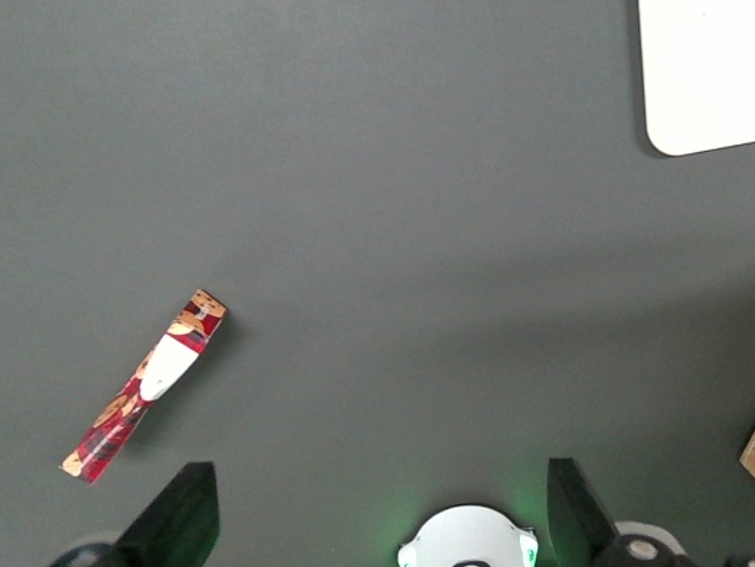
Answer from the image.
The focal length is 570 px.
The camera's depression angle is 72°.
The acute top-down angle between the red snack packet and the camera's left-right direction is 52°.
